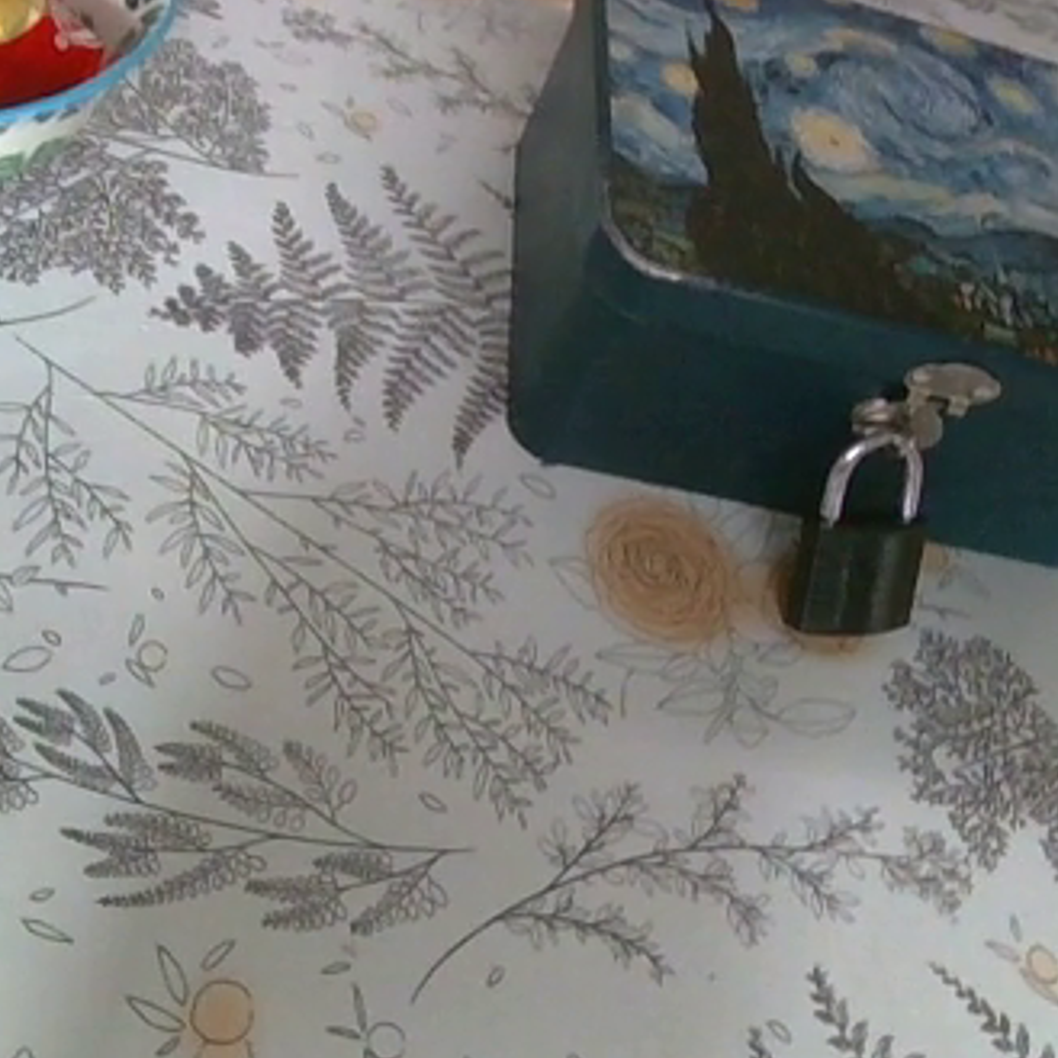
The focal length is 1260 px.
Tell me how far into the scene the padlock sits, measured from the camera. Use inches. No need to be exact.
11 inches
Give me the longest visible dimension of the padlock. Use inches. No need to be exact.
2 inches
